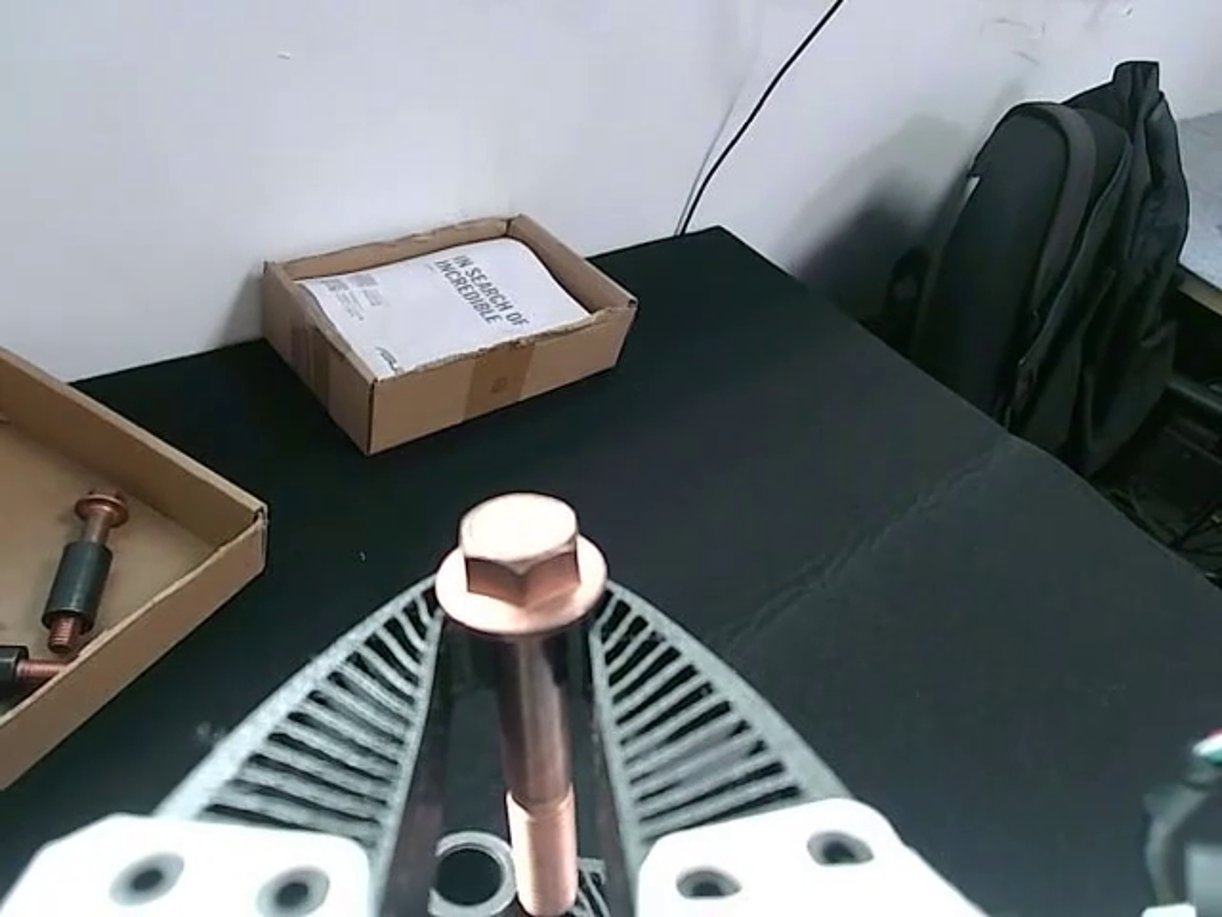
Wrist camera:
Give the 3D coordinates of the copper flange bolt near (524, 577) relative to the camera origin, in cm, with the axis convention x right, y down, z forward.

(-1.2, 1.6, 11.5)

